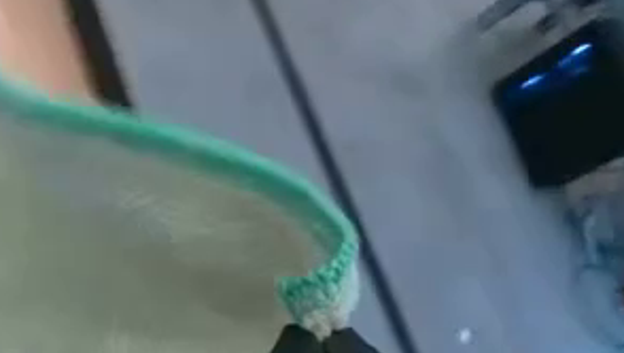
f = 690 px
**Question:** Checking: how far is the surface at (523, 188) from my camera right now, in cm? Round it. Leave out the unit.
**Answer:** 272

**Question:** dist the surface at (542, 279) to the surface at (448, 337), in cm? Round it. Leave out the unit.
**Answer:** 65

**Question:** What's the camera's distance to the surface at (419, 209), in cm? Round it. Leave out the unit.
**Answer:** 222

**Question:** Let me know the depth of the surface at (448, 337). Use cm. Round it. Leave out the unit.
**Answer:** 204

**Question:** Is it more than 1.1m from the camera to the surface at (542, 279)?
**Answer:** Yes.

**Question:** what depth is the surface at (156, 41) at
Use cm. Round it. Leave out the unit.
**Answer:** 175

